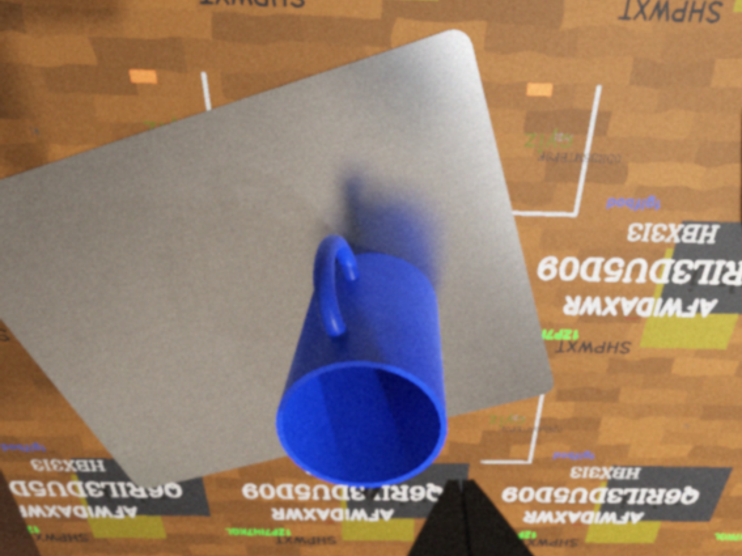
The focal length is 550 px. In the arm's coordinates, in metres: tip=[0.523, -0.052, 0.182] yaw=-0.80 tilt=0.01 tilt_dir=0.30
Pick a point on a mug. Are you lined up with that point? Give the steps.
Mug: pixel (365, 403)
Where the gripper would land: (430, 176)
Error right in the image ~ -0.041 m
Error up in the image ~ -0.129 m
Image right, in the arm's axes = (cos(yaw), sin(yaw)) = (cos(-0.80), sin(-0.80)) = (0.697, -0.717)
Image up, in the arm's axes = (-sin(yaw), cos(yaw)) = (0.717, 0.697)
Move = error right * image right + error up * image up = -0.041 * (0.697, -0.717) + (-0.129) * (0.717, 0.697) = (-0.121, -0.061) m
Goal = tip + move = (0.523, -0.052) + (-0.121, -0.061) = (0.402, -0.113) m
Distance to move = sqrt((-0.121)**2 + (-0.061)**2) = 0.136 m
Lined up (within 0.02 m)? 0.136 >= 0.02, so no
